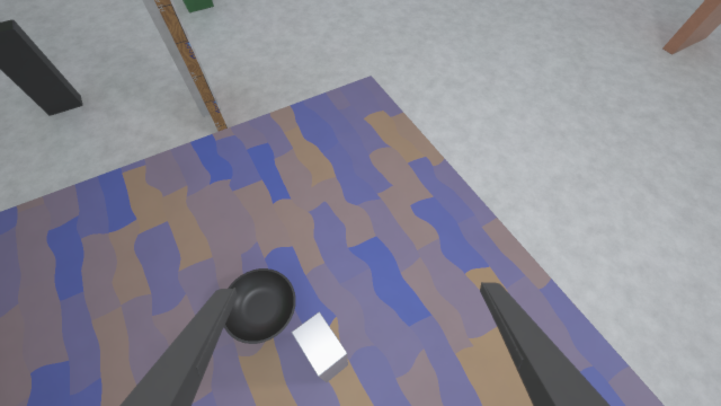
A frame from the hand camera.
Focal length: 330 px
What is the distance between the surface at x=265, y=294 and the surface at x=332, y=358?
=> about 0.181 m
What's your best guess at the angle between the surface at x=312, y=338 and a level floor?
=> about 0 degrees
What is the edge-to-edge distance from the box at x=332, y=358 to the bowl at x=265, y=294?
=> about 0.033 m
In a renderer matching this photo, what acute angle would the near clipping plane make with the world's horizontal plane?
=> about 31 degrees
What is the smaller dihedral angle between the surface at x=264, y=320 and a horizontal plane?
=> about 2 degrees
